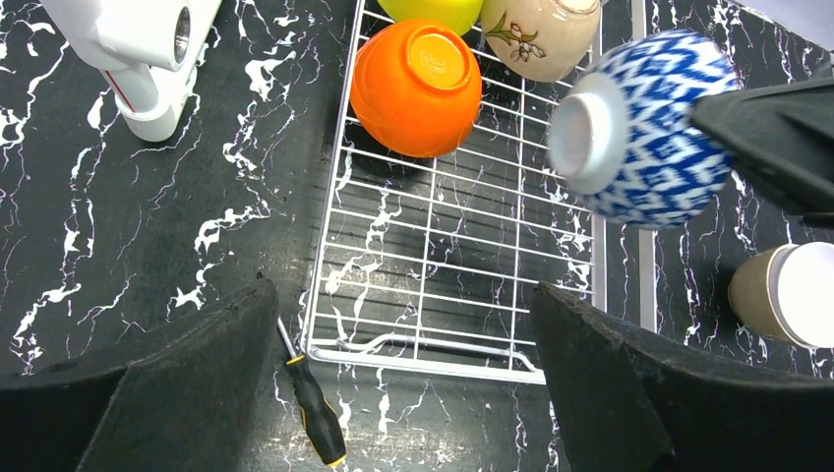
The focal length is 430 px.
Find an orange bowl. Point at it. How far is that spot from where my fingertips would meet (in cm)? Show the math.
Where the fingertips would meet: pixel (402, 291), depth: about 14.9 cm
Orange bowl: pixel (415, 88), depth: about 31.1 cm
Ahead = object depth - fingertip depth = 31.1 - 14.9 = 16.2 cm
Right of the fingertips: about 0.7 cm
Down from the fingertips: about -12.9 cm
Distance = sqrt(ahead^2 + right^2 + down^2) = sqrt(16.2^2 + 0.7^2 + (-12.9)^2) = 20.7 cm
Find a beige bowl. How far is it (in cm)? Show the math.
Pixel: (540, 31)
Edges: (487, 40), (592, 40)
Size in the image = 592 - 487 = 105 px
True size: about 9.8 cm
Distance from the camera = focal length * true size / size in the image = 430 * 9.8 / 105 = 40.1 cm
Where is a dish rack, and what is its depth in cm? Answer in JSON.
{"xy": [458, 226], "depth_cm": 40.8}
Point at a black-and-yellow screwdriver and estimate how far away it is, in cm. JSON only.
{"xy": [320, 420], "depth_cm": 31.4}
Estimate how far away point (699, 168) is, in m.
0.21
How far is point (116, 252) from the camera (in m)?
0.31
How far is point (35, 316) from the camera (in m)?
0.29
